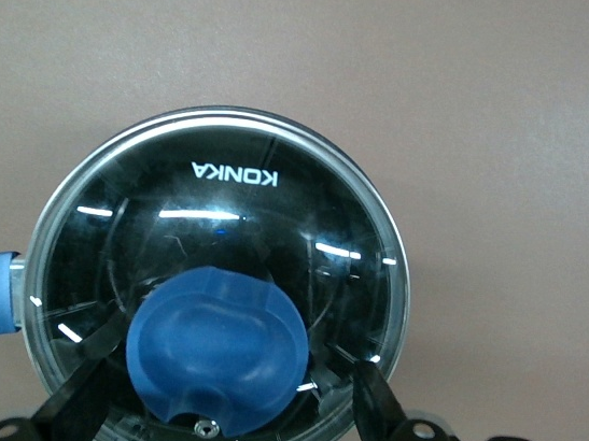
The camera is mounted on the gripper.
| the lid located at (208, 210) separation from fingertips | 6.4 cm |
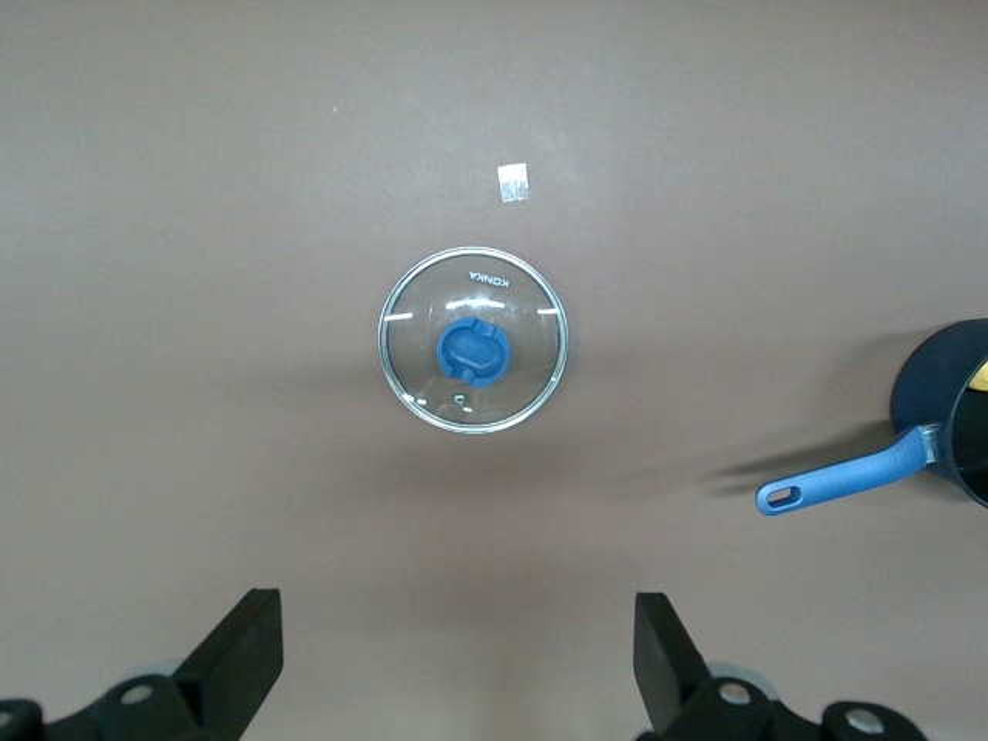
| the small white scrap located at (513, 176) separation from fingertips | 43.1 cm |
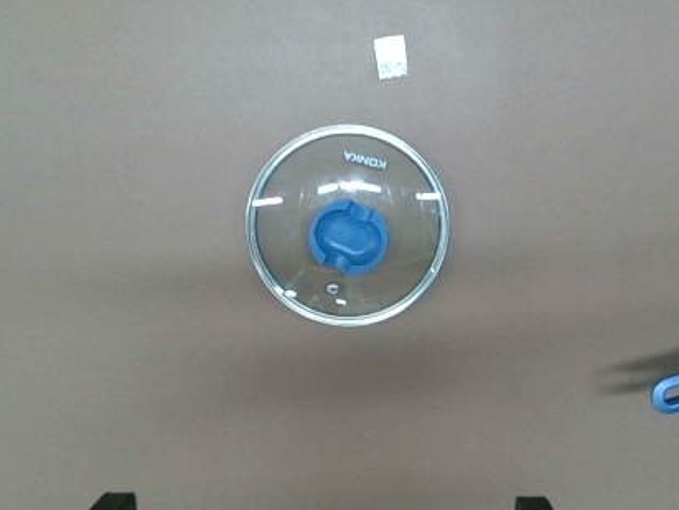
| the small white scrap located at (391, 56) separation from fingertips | 43.0 cm |
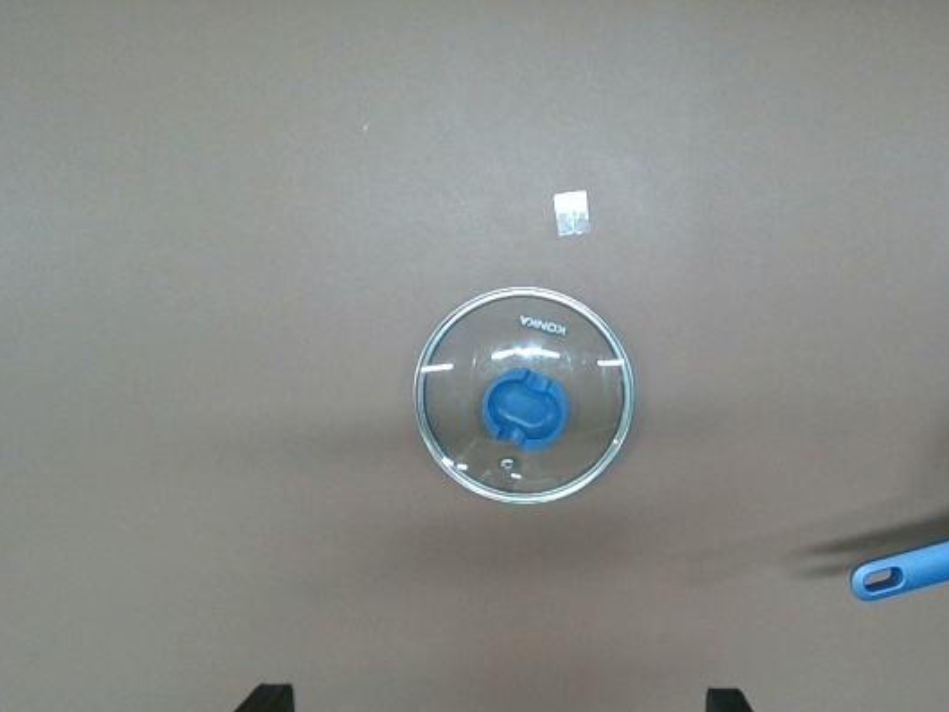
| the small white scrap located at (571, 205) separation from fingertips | 43.3 cm |
